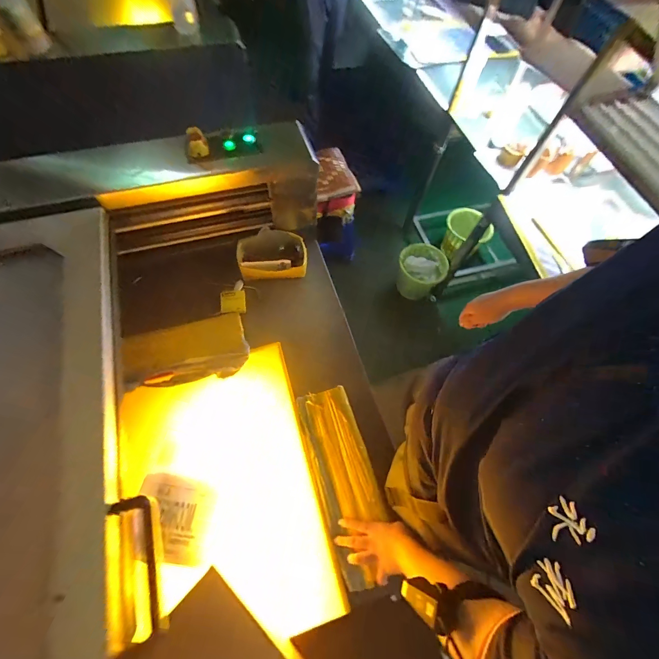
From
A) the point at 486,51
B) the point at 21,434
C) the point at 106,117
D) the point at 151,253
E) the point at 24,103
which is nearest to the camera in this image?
the point at 21,434

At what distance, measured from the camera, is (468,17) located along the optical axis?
1.284 meters

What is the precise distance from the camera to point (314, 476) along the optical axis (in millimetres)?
769

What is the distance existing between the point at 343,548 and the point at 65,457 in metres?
0.553

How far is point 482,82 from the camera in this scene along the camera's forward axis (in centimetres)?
137.6

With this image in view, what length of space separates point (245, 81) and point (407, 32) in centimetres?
113.9

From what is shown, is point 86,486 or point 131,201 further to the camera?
point 131,201

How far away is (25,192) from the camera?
857mm

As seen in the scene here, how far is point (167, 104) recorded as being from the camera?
1.253 metres

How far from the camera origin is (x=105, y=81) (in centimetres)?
109.8

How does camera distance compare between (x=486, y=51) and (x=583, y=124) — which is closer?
(x=583, y=124)

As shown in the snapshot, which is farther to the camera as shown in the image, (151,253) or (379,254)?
(379,254)

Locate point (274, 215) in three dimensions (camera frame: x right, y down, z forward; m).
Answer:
(-0.161, -0.332, 0.935)

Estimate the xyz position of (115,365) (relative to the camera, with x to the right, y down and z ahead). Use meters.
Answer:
(-0.410, 0.068, 0.617)

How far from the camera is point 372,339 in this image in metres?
1.984

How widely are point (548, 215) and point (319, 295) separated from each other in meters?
0.980

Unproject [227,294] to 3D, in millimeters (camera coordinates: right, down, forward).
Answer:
(-297, -101, 934)

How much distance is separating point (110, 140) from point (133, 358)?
0.973m

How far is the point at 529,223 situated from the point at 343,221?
883 millimetres

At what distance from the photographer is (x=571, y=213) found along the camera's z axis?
4.122 feet

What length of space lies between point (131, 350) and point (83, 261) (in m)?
0.261

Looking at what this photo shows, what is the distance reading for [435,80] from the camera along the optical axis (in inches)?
65.22

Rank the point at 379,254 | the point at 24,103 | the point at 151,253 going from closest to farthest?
the point at 151,253 < the point at 24,103 < the point at 379,254
